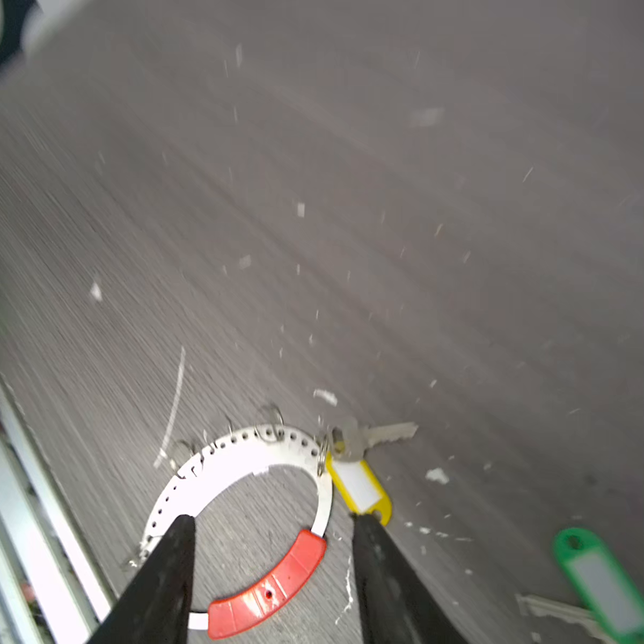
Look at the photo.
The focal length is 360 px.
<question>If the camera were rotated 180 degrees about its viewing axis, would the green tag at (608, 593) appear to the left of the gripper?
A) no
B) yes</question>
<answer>B) yes</answer>
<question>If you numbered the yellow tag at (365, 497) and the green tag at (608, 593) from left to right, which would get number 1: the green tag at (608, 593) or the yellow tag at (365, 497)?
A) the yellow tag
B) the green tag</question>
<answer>A) the yellow tag</answer>
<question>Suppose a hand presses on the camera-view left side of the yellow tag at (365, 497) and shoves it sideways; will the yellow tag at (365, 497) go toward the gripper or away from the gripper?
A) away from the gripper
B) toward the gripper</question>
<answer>A) away from the gripper</answer>
